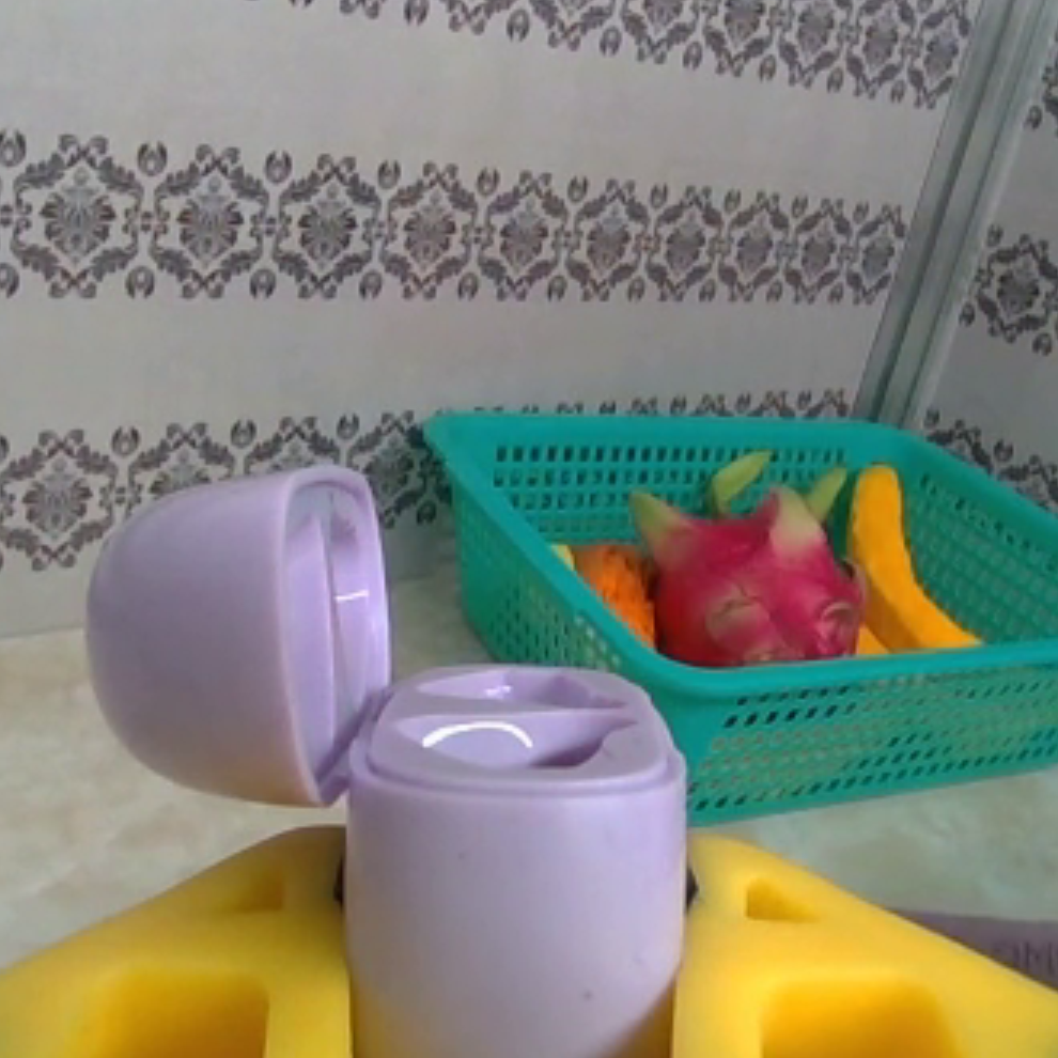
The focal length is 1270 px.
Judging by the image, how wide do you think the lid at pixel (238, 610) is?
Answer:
Best guess: 20 mm.
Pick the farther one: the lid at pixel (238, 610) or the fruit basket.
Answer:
The fruit basket, by depth.
